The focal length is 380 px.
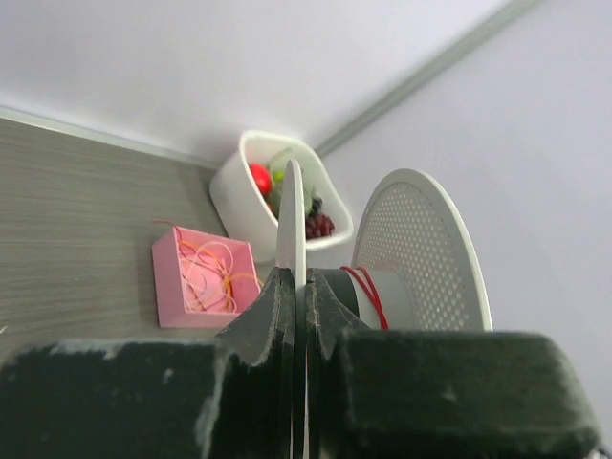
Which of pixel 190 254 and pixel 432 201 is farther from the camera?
pixel 190 254

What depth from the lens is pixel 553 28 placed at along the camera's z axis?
761mm

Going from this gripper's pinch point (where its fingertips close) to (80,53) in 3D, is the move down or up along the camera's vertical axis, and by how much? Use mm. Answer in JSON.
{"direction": "up", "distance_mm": 283}

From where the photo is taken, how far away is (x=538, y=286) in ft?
2.46

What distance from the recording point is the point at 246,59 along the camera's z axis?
0.68 metres

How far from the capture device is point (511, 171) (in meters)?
0.79

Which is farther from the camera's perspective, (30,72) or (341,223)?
(341,223)

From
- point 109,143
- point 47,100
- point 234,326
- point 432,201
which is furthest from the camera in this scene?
point 109,143

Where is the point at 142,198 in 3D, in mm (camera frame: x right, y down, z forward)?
(-301, -61, 687)

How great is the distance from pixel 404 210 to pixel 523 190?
70.6 centimetres

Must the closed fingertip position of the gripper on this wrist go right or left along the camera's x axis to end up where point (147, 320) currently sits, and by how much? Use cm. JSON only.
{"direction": "left", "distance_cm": 24.2}

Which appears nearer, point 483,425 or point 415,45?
point 483,425

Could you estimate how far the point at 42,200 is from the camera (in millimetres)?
542

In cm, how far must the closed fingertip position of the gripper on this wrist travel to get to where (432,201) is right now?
7.1

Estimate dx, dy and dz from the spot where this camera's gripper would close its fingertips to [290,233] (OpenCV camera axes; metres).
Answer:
(-0.003, -0.017, 0.002)

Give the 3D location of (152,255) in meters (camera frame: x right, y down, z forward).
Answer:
(-0.263, 0.041, 0.637)

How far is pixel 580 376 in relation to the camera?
2.305 ft

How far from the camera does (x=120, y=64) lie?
1.943 ft

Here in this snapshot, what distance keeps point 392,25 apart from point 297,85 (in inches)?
8.66

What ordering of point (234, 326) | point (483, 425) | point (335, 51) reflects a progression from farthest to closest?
point (335, 51) → point (234, 326) → point (483, 425)

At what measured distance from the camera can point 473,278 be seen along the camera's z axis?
133mm

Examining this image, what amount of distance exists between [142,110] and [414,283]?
2.212 feet

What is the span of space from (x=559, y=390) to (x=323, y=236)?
2.867 ft

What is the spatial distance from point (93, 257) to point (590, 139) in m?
0.91

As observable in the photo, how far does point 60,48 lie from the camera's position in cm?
53.4

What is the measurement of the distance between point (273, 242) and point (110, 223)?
0.973ft

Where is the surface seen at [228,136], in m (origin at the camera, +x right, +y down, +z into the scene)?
(-0.180, -0.218, 0.859)
